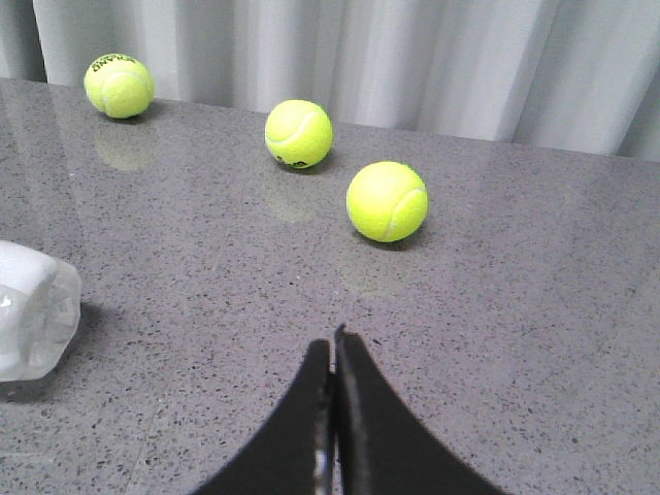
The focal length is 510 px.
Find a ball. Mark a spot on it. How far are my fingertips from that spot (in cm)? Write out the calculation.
Where the fingertips would meet: at (339, 374), depth ≈ 11.7 cm
Ball: at (386, 195), depth ≈ 39.1 cm
Forward = object depth - fingertip depth = 39.1 - 11.7 = 27.4 cm
Right of the fingertips ≈ 4.3 cm
Down from the fingertips ≈ -6.3 cm
Distance = √(forward² + right² + down²) = √(27.4² + 4.3² + (-6.3)²) = 28.4 cm
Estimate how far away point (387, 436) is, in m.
0.075
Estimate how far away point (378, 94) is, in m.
0.617
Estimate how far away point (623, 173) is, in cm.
59.3
